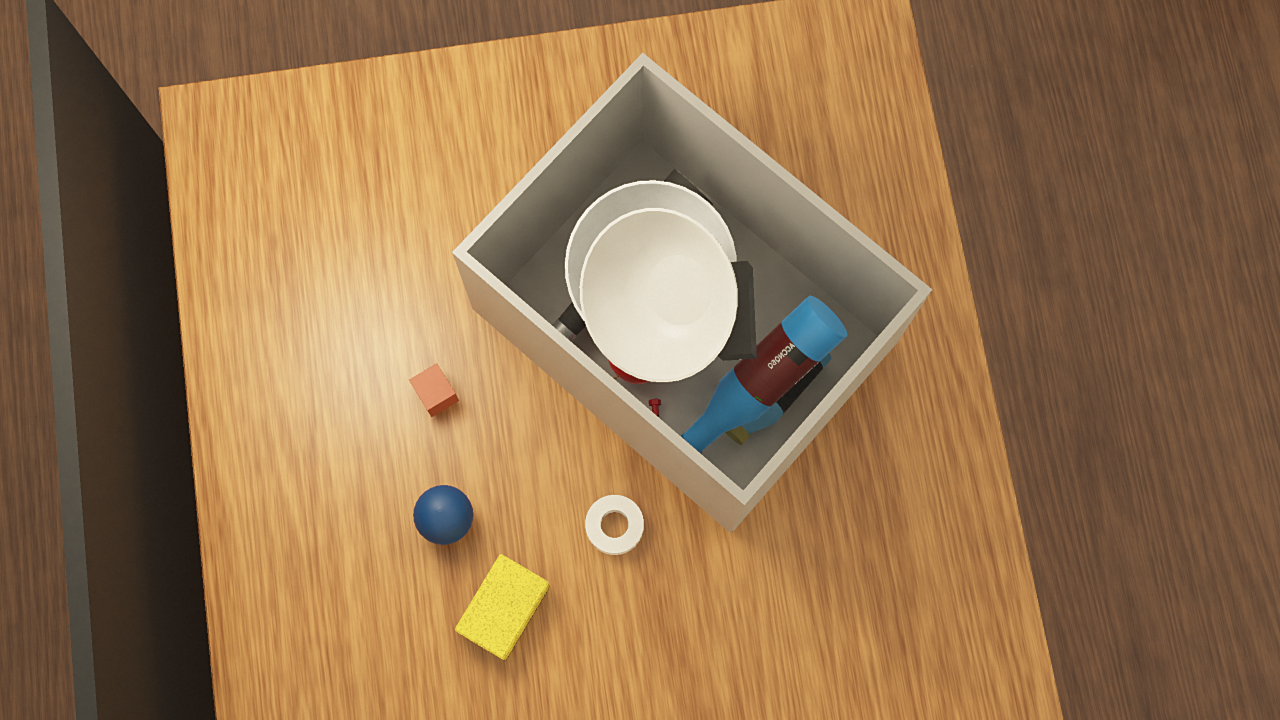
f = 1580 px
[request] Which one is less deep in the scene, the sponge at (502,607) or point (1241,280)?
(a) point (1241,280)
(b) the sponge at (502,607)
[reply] b
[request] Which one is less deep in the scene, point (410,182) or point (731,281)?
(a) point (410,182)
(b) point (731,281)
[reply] b
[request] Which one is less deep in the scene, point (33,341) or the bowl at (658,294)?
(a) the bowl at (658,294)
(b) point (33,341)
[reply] a
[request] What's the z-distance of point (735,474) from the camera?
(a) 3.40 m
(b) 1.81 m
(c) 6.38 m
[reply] b
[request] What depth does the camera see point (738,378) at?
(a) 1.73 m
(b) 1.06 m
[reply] a
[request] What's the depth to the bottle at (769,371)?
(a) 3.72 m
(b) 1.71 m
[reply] b
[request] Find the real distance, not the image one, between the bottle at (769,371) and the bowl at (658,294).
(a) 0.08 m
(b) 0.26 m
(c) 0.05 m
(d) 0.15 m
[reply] d
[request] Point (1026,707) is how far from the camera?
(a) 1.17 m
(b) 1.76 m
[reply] b
